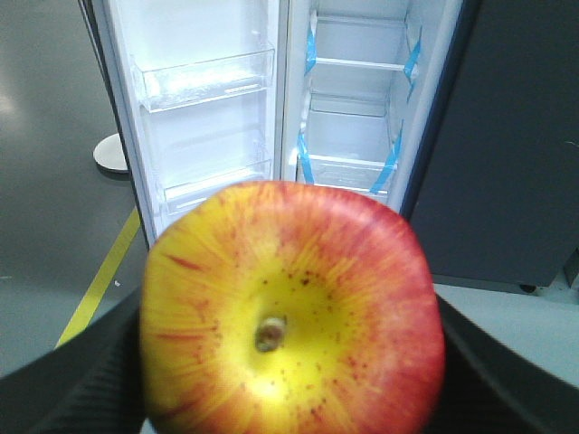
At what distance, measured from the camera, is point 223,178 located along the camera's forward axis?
1109 millimetres

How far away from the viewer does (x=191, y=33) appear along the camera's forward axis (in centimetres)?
86.5

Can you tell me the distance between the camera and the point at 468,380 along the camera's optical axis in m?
0.08

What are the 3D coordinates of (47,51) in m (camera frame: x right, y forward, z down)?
(-1.385, 2.592, -0.874)

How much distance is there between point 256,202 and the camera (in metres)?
0.10

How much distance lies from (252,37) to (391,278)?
916 millimetres

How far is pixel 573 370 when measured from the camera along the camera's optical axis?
4.028ft

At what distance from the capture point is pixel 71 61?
99.04 inches

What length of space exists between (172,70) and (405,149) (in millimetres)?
680

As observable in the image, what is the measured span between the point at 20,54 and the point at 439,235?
2505 millimetres

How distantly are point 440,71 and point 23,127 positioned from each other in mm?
1819

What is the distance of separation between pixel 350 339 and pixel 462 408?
2.4cm

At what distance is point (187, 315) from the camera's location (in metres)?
0.09

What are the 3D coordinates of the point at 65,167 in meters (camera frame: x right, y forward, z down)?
(-0.894, 1.808, -0.143)

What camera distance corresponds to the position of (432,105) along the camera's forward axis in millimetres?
1101

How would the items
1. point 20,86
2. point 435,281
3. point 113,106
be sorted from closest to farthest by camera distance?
point 113,106 < point 435,281 < point 20,86

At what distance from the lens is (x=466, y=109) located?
3.382ft

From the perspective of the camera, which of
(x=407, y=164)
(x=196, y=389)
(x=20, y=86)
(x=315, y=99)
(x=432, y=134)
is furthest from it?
(x=20, y=86)

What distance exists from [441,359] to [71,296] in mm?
1453

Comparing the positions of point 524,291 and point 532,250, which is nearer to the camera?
point 532,250

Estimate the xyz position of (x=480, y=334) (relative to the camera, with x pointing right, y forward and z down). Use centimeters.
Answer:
(4.0, 9.4, 2.8)

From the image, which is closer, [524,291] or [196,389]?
[196,389]

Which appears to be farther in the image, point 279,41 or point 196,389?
point 279,41
